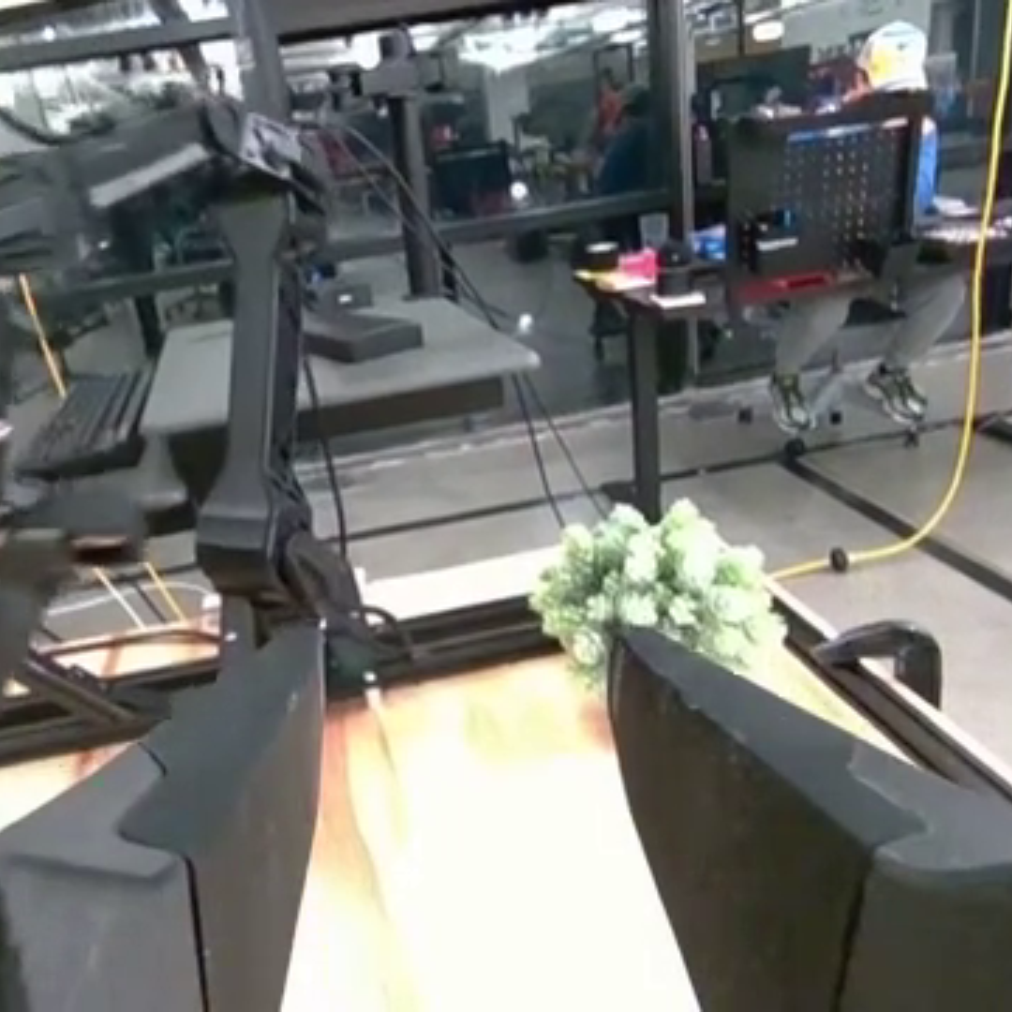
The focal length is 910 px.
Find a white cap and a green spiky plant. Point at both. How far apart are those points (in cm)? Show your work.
White cap: at (895, 52), depth ~ 256.7 cm
Green spiky plant: at (645, 574), depth ~ 55.4 cm
Offset across the image ~ 184.0 cm
Depth offset = 256.7 - 55.4 = 201.3 cm
Distance = sqrt(offset across the image**2 + depth offset**2) = sqrt(184.0**2 + 201.3**2) = 272.7 cm
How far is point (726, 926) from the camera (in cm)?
7.7
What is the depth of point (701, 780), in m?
0.080
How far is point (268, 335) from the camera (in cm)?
60.6
